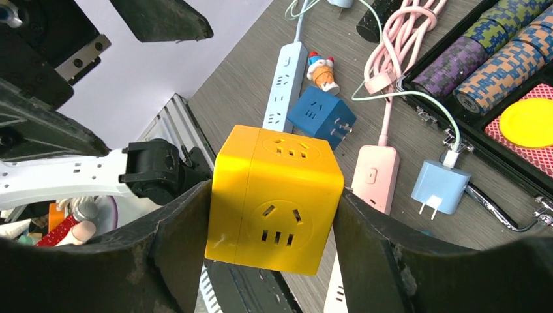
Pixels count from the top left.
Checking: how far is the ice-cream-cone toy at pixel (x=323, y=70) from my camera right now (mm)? 418
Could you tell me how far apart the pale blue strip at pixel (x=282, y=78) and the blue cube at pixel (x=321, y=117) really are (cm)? 14.7
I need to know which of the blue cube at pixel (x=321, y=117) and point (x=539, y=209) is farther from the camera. blue cube at pixel (x=321, y=117)
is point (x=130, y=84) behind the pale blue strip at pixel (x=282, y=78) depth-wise yes
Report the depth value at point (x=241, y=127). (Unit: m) 0.163
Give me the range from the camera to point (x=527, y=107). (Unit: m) 0.264
